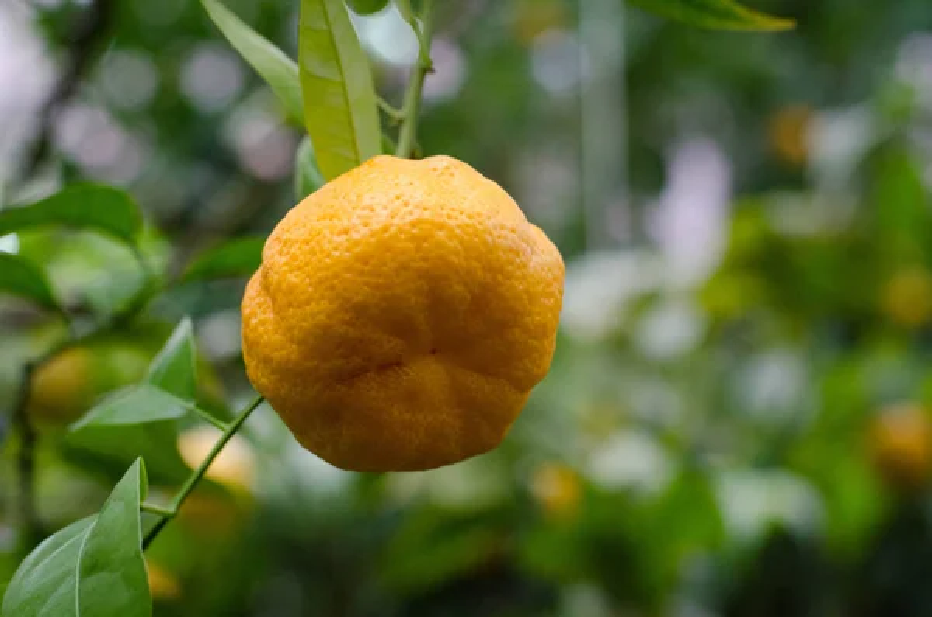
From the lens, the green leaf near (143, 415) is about 27.7 centimetres away.
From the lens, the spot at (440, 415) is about 25.4 centimetres away.
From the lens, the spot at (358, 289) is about 24.3 centimetres away.
